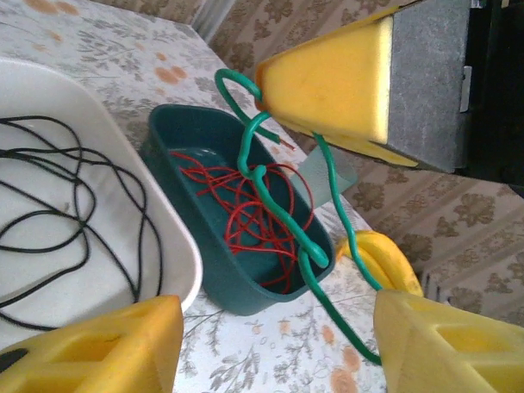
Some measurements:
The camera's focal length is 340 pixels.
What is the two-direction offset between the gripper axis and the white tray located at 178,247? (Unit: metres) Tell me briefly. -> Move the gripper 0.076 m left and 0.087 m down.
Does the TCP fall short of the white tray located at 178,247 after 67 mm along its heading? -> Yep.
